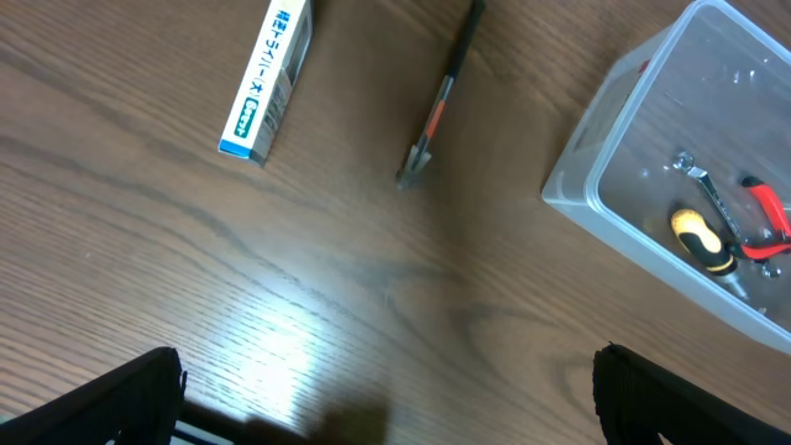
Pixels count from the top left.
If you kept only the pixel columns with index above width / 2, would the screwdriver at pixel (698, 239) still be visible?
Yes.
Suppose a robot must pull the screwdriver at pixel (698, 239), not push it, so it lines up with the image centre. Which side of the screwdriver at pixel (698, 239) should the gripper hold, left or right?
Left.
